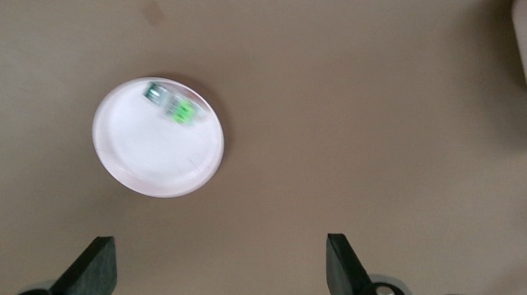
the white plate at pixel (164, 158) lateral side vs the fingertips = left
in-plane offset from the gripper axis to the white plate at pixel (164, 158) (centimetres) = left 11, down 5
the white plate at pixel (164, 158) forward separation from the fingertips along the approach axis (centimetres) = 38
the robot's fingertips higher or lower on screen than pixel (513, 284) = higher
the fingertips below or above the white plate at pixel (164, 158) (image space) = below
